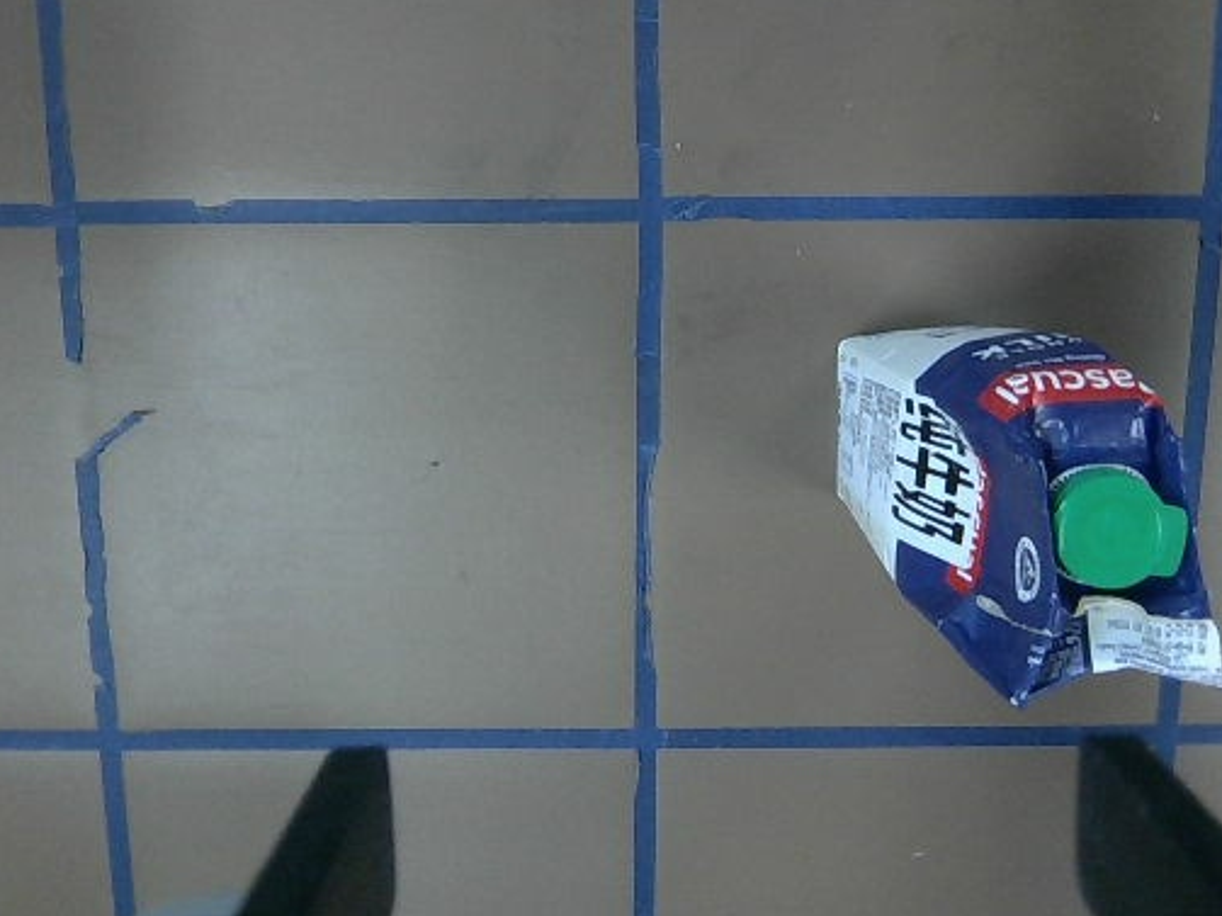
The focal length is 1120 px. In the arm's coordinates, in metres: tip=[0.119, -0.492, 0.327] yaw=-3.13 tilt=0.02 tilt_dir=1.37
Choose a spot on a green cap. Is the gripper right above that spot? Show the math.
Green cap: at (1121, 538)
Going straight down, the gripper lands at: (677, 406)
Gap right in the picture ≈ 0.115 m
Gap up in the picture ≈ -0.007 m
Picture right, in the arm's axes = (cos(yaw), sin(yaw)) = (cos(-3.13), sin(-3.13)) = (-1.000, -0.012)
Picture up, in the arm's axes = (-sin(yaw), cos(yaw)) = (0.012, -1.000)
Move = gap right × picture right + gap up × picture up = 0.115 × (-1.000, -0.012) + (-0.007) × (0.012, -1.000) = (-0.115, 0.006) m
New position = tip + move = (0.119, -0.492) + (-0.115, 0.006) = (0.004, -0.486) m
Length of the move = √((-0.115)² + 0.006²) = 0.115 m
Lined up (within 0.02 m)? 0.115 ≥ 0.02, so no
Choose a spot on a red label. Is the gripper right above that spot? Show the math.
Red label: at (1014, 392)
Going straight down, the gripper lands at: (677, 406)
Gap right in the picture ≈ 0.093 m
Gap up in the picture ≈ 0.029 m
Picture right, in the arm's axes = (cos(yaw), sin(yaw)) = (cos(-3.13), sin(-3.13)) = (-1.000, -0.012)
Picture up, in the arm's axes = (-sin(yaw), cos(yaw)) = (0.012, -1.000)
Move = gap right × picture right + gap up × picture up = 0.093 × (-1.000, -0.012) + 0.029 × (0.012, -1.000) = (-0.093, -0.030) m
New position = tip + move = (0.119, -0.492) + (-0.093, -0.030) = (0.026, -0.522) m
Length of the move = √((-0.093)² + (-0.030)²) = 0.098 m
Lined up (within 0.02 m)? 0.098 ≥ 0.02, so no
